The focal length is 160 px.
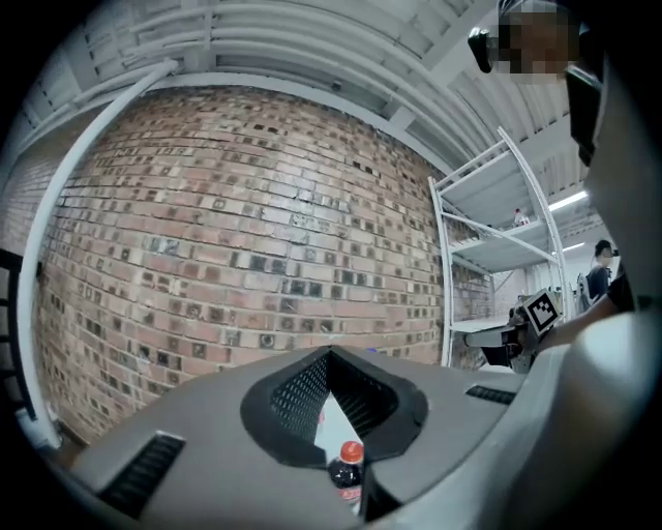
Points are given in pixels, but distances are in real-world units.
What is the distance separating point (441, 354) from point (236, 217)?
4.042ft

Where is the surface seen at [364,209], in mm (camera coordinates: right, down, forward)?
(171, -268, 755)

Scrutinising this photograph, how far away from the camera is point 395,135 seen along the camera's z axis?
108.4cm

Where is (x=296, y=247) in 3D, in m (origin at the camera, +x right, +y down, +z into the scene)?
(-0.129, -0.056, 0.581)

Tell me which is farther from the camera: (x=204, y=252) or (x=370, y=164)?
(x=370, y=164)

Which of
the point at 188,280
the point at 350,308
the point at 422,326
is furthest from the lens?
the point at 422,326

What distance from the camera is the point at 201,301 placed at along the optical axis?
41.3 cm

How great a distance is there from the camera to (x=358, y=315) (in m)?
0.601

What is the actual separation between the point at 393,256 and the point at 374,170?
1.841 ft

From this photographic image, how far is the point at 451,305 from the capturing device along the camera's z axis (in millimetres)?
720

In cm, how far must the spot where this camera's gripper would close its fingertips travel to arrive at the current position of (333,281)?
49.2

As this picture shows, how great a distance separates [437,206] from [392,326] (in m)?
0.830

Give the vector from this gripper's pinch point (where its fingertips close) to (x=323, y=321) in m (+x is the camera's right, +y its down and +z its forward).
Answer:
(-0.034, 0.159, 0.435)

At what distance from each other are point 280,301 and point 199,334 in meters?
0.294

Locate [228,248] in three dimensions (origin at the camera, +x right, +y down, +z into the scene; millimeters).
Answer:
(-357, -48, 488)

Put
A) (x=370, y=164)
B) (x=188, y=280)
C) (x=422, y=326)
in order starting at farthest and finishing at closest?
1. (x=370, y=164)
2. (x=422, y=326)
3. (x=188, y=280)

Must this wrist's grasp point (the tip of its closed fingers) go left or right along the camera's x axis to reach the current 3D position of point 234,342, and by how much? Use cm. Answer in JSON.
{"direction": "left", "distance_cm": 31.5}

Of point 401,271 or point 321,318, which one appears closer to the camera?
point 321,318

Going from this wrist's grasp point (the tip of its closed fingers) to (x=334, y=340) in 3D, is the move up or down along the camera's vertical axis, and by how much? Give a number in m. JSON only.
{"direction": "down", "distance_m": 0.232}

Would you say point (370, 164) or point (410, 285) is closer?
point (410, 285)

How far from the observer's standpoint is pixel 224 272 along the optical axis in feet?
1.528

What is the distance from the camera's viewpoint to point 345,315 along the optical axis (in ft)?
1.911

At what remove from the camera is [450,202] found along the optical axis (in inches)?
34.42

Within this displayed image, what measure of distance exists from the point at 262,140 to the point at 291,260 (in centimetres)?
67.0

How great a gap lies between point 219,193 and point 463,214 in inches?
59.99

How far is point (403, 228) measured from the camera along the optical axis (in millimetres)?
829

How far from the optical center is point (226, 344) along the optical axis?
0.410m
